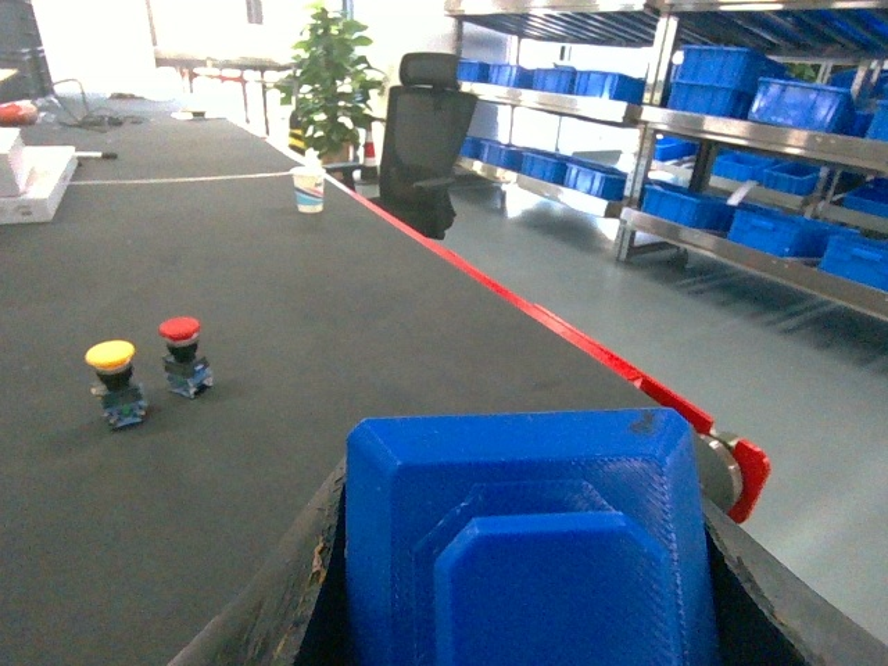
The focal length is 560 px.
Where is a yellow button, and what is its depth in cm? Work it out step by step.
Position in the image: (113, 354)
Opposite edges: (85, 355), (132, 355)
Apparent size = 132 - 85 = 47 px
Physical size ≈ 4.0 cm
Distance = focal length × physical size / apparent size = 560 × 4.0 / 47 = 47.7 cm
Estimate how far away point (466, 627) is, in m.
0.061
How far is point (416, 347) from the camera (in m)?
0.728
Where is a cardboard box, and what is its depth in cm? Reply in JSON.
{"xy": [53, 163], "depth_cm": 127.5}
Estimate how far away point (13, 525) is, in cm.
42.7
